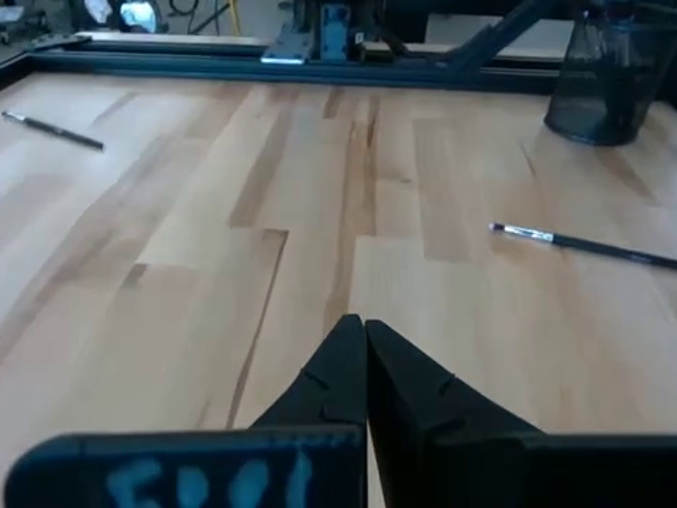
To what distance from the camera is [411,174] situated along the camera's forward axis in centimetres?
36.6

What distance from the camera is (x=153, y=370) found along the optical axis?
0.21 meters

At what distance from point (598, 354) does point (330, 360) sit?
0.660 ft

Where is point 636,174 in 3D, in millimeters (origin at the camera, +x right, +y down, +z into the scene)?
(241, -64, 374)

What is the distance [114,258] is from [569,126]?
394 mm

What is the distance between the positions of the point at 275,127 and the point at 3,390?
0.995 ft

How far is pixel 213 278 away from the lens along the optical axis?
10.48 inches

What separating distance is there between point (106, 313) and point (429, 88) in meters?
0.41

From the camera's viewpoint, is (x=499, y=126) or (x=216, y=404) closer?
(x=216, y=404)

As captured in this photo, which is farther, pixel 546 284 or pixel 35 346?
pixel 546 284

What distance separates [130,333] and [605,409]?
23.1 centimetres

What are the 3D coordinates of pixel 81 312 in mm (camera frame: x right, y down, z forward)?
(-140, 32, 243)

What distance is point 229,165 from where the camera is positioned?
371 mm

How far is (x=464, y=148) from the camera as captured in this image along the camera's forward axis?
0.40m

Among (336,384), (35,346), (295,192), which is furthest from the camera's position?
(295,192)

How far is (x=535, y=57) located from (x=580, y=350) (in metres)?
0.43

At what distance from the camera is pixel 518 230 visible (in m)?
0.31

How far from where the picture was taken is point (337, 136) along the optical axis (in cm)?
41.7

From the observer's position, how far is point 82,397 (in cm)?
20.3

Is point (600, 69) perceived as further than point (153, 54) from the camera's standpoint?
No

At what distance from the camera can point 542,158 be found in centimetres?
39.0

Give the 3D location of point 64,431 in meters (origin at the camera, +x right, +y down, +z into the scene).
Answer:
(-0.117, 0.076, 0.190)

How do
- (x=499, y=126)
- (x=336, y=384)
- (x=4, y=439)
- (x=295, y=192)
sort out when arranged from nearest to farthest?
(x=336, y=384)
(x=4, y=439)
(x=295, y=192)
(x=499, y=126)
